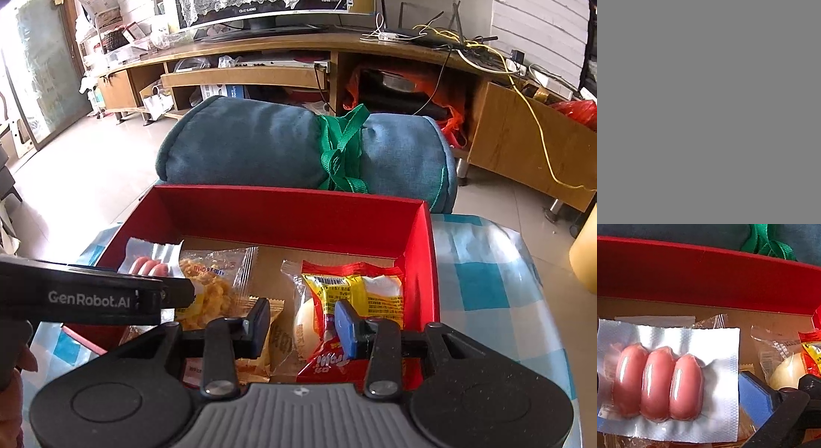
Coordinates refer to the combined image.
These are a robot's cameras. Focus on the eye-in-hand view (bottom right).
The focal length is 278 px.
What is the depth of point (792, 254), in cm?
28.2
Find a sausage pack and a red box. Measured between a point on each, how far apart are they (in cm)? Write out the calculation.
Sausage pack: pixel (660, 384), depth ≈ 14.0 cm
Red box: pixel (700, 273), depth ≈ 24.4 cm
Difference in the image plane ≈ 7.9 cm
Depth difference = 24.4 - 14.0 = 10.4 cm
Total distance = sqrt(difference in the image plane^2 + depth difference^2) = sqrt(7.9^2 + 10.4^2) = 13.1 cm
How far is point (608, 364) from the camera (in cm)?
15.3
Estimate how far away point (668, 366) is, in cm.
14.5
